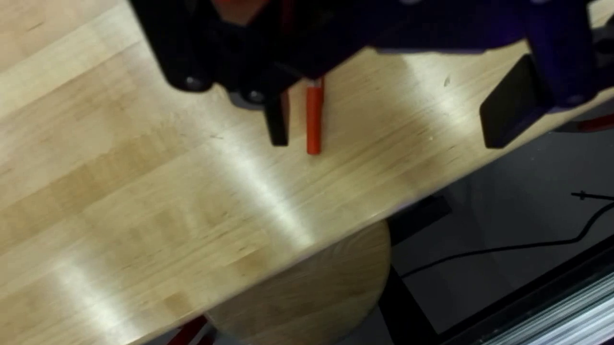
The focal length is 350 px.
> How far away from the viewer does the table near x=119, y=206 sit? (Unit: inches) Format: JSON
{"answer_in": 9.0}
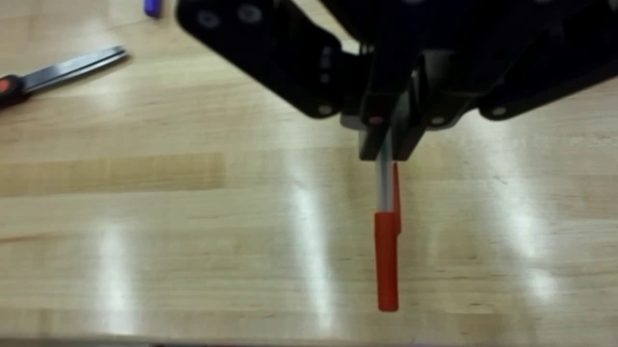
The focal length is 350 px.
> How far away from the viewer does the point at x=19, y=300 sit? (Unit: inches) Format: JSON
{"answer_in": 9.8}
